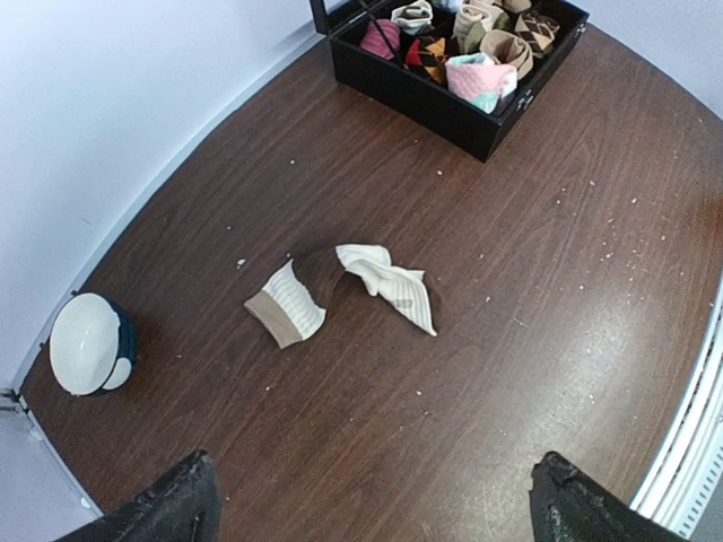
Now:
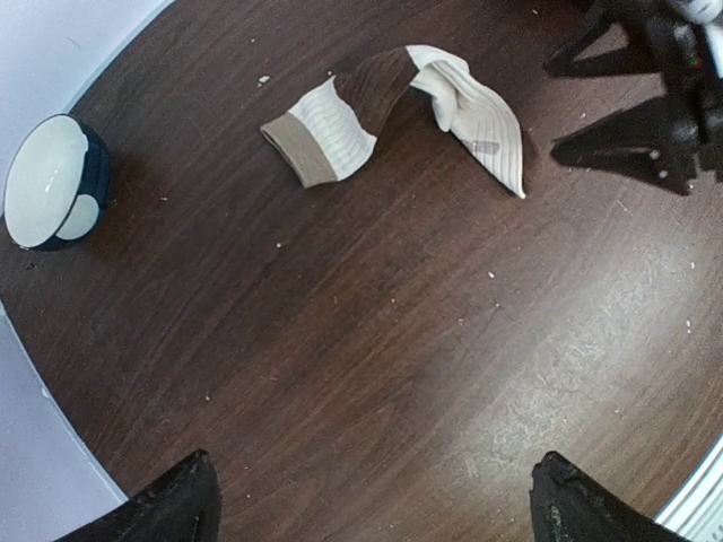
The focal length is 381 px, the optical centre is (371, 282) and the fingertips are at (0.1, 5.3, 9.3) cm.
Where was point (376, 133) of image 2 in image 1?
[325, 307]
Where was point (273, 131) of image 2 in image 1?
[253, 306]
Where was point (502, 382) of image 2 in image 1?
[438, 465]
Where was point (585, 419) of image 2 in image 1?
[510, 483]
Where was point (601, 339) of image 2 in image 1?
[513, 423]
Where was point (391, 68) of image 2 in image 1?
[328, 264]
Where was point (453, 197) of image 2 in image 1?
[385, 341]
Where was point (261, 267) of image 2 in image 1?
[257, 404]
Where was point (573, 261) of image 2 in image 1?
[481, 371]
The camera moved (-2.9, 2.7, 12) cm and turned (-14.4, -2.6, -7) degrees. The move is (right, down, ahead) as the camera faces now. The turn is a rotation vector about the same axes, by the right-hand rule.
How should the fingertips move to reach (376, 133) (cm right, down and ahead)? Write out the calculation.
In image 1: (325, 307)
Lens distortion: too large to triangulate
Depth by eye ≈ 24.1 cm
Right of the camera ≈ 0.4 cm
Down from the camera ≈ -9.9 cm
Offset = (right, down, depth) - fingertips = (0.4, -9.9, 24.1) - (0.1, 5.3, 9.3) = (0.3, -15.2, 14.8) cm
Between the fingers? no
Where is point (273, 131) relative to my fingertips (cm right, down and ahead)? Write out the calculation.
In image 1: (253, 306)
Lens distortion: too large to triangulate
Depth by eye ≈ 26.2 cm
Right of the camera ≈ -7.2 cm
Down from the camera ≈ -11.2 cm
Offset = (right, down, depth) - fingertips = (-7.2, -11.2, 26.2) - (0.1, 5.3, 9.3) = (-7.3, -16.5, 16.9) cm
Between the fingers? no
